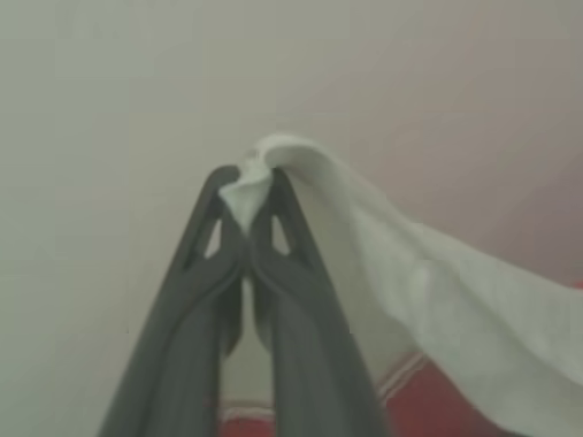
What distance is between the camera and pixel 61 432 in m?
0.39

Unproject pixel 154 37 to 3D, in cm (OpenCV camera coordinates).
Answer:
(-7.3, -9.7, 29.0)

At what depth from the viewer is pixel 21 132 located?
0.975ft

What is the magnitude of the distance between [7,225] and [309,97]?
0.619ft

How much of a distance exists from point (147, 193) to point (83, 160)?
0.04 m

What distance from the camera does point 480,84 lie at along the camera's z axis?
33.8 cm

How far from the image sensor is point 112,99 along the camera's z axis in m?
0.30

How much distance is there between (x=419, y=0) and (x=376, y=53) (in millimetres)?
38

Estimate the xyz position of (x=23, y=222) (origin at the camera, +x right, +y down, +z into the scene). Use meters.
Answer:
(-0.153, 0.002, 0.321)

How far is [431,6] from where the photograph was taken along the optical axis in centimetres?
31.3

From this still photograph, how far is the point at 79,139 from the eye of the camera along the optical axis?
0.31 meters

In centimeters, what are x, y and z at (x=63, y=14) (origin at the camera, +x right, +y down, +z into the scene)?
(-11.7, -10.5, 27.5)

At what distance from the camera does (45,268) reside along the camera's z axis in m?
0.34

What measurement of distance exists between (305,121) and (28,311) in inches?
8.01

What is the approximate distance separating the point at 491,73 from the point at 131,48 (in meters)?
0.21

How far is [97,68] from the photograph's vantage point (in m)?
0.29

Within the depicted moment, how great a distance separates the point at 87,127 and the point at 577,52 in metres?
0.29

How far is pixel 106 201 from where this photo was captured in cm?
32.6
